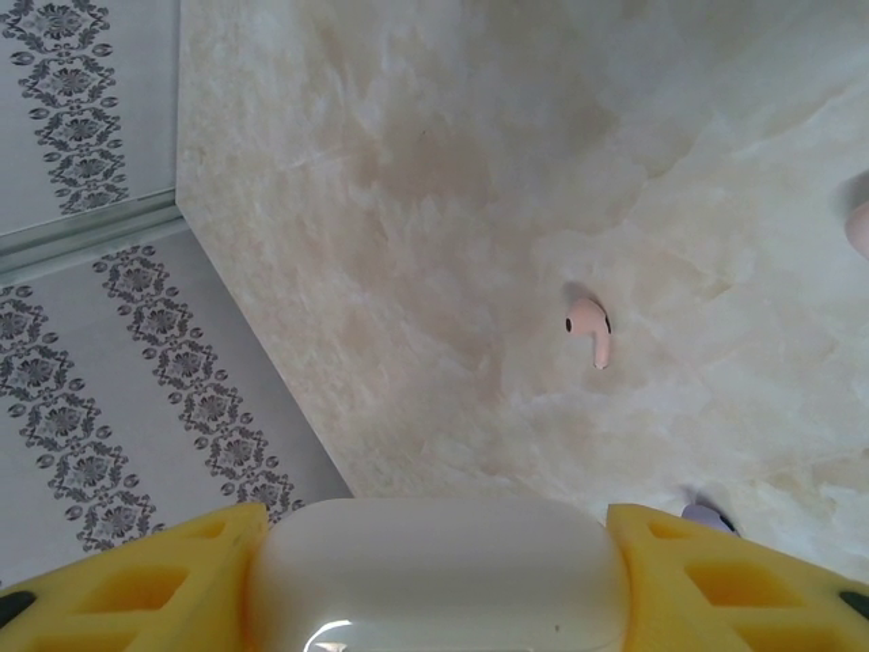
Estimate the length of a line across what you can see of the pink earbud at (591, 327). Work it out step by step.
True span ≈ 2.5 cm
Opposite edges: (573, 305), (609, 350)
Span in the image = √((609 − 573)² + (350 − 305)²) = 58 px
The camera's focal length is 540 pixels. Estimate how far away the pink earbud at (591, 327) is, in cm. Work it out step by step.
Distance from the camera = focal length × true span / span in the image = 540 × 2.5 / 58 = 23.3 cm
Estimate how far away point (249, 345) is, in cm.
66.4
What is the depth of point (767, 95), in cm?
14.5
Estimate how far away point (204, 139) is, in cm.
46.5
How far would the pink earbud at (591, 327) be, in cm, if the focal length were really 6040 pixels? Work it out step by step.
Distance from the camera = focal length × true span / span in the image = 6040 × 2.5 / 58 = 260.3 cm
